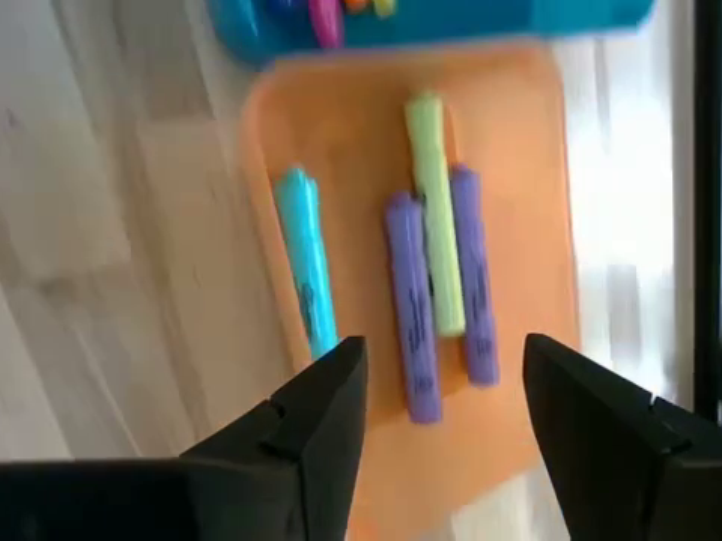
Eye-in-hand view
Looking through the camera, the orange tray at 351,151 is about 23.1 cm away.
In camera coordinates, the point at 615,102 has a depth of 29.2 cm.
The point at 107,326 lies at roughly 20.5 cm from the camera.
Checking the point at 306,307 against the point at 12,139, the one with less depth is the point at 12,139.
